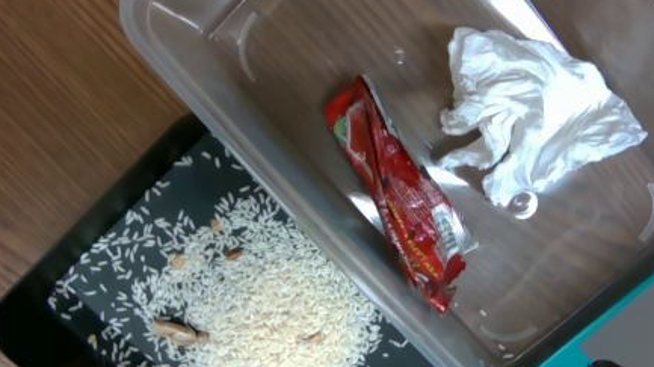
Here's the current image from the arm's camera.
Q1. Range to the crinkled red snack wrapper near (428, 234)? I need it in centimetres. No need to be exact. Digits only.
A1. 29

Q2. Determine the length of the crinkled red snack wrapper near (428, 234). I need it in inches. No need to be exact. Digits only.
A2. 5

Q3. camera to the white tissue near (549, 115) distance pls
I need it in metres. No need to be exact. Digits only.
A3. 0.26

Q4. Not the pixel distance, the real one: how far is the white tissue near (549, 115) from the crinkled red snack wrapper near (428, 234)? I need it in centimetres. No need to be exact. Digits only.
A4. 9

